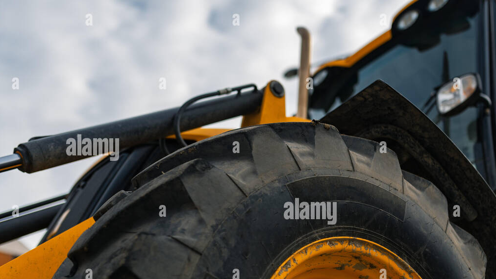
In this image, the depth of the exhaust pipe is roughly 273 cm.
